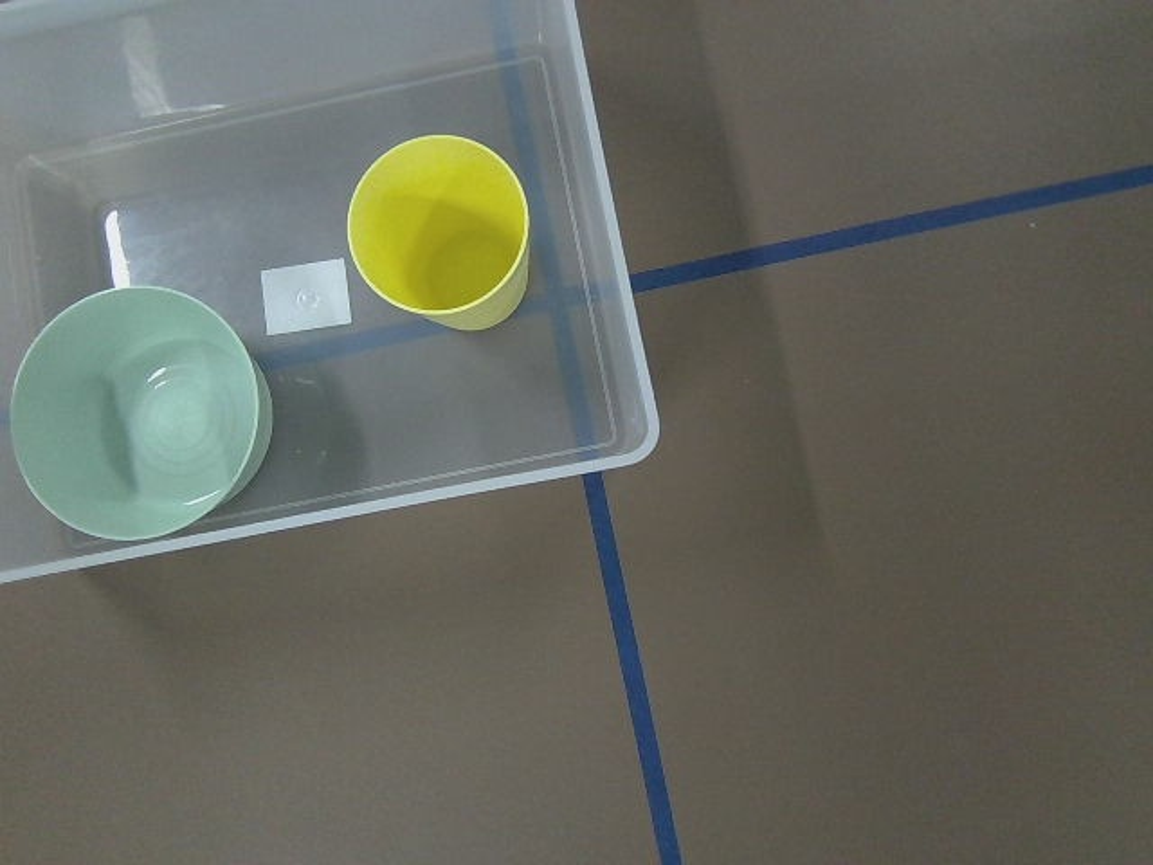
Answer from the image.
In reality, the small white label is 44 mm wide.
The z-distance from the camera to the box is 445 mm.
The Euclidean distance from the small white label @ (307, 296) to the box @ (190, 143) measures 106 mm.
